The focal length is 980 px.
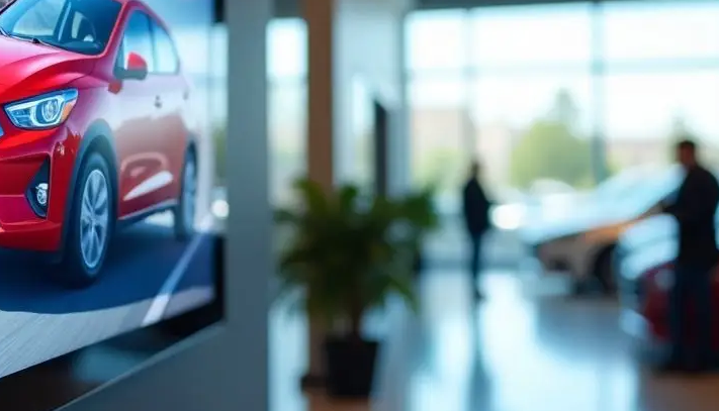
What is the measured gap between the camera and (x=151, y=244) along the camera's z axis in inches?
95.3

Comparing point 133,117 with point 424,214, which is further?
point 424,214

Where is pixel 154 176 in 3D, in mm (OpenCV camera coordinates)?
(-511, -73, 2403)

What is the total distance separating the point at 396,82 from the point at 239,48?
10.4 m

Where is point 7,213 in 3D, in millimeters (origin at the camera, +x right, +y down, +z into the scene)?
(-617, 15, 1676)

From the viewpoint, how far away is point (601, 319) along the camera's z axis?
9.67m

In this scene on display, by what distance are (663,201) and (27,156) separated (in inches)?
401

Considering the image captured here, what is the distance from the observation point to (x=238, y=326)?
350cm

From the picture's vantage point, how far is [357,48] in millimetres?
8444

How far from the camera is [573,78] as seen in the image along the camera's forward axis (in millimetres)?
15167

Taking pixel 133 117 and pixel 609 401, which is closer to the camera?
pixel 133 117

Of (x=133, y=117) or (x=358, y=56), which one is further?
(x=358, y=56)

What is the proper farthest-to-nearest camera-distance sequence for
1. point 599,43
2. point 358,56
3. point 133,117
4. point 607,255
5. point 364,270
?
point 599,43
point 607,255
point 358,56
point 364,270
point 133,117

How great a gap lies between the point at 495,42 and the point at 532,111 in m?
1.22

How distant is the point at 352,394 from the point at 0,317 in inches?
186

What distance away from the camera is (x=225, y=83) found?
10.4 feet

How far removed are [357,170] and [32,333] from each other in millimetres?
6540

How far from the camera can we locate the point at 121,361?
2240 millimetres

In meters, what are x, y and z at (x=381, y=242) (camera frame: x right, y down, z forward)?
(0.13, 0.23, 6.12)

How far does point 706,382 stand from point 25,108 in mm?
5967

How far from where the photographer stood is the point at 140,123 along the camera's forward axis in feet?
7.52

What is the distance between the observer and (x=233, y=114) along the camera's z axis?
11.0ft

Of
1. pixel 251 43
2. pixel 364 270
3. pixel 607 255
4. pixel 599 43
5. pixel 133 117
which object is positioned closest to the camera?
pixel 133 117
